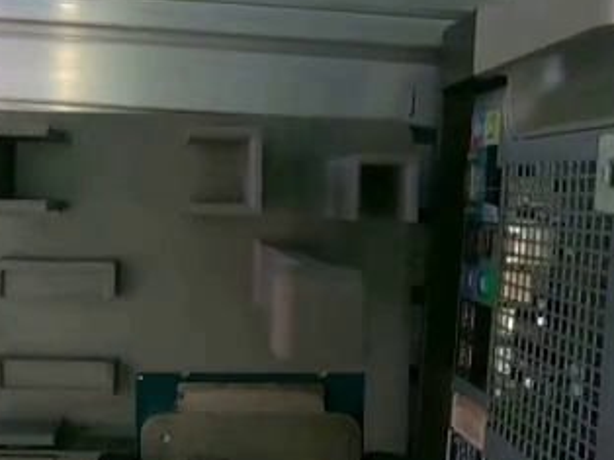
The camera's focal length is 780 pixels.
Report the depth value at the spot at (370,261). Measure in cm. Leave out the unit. 38.7
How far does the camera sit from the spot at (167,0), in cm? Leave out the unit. 37.1
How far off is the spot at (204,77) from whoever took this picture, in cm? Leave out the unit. 37.5
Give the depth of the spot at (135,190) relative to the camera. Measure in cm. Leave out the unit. 36.6
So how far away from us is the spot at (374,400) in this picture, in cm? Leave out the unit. 39.2
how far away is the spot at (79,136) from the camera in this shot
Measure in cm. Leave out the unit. 36.1
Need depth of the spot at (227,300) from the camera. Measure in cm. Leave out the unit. 37.6
